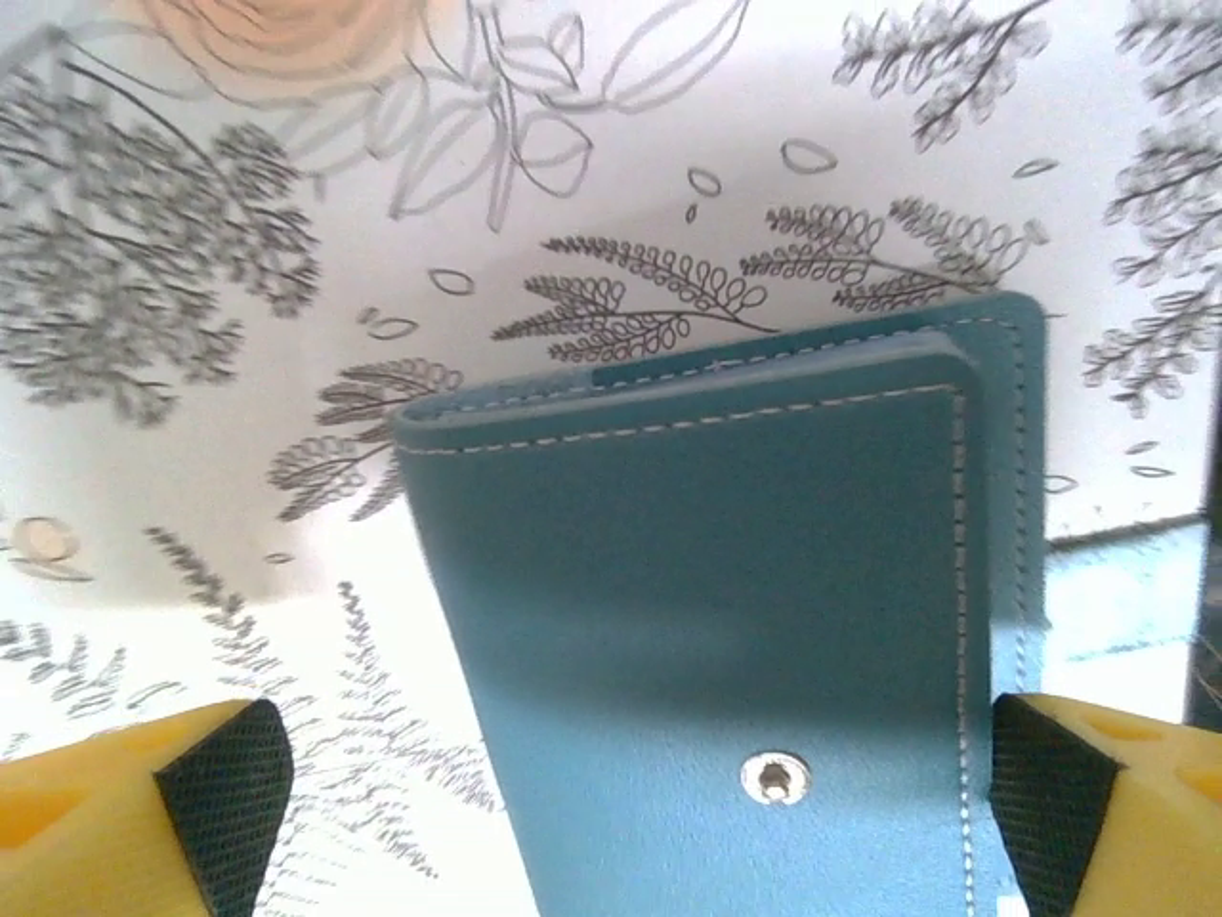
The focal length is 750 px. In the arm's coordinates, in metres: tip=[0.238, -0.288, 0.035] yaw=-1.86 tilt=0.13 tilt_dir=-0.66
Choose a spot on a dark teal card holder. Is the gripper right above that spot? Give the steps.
Dark teal card holder: pixel (726, 612)
Where the gripper would land: (631, 728)
Offset right in the picture ≈ 0.011 m
Offset up in the picture ≈ 0.018 m
Picture right, in the arm's axes = (cos(yaw), sin(yaw)) = (cos(-1.86), sin(-1.86)) = (-0.285, -0.958)
Picture up, in the arm's axes = (-sin(yaw), cos(yaw)) = (0.958, -0.285)
Move = offset right * picture right + offset up * picture up = 0.011 * (-0.285, -0.958) + 0.018 * (0.958, -0.285) = (0.014, -0.016) m
New position = tip + move = (0.238, -0.288) + (0.014, -0.016) = (0.252, -0.304) m
Distance to move = sqrt(0.014^2 + (-0.016)^2) = 0.021 m
Lined up (within 0.02 m)? 0.021 >= 0.02, so no
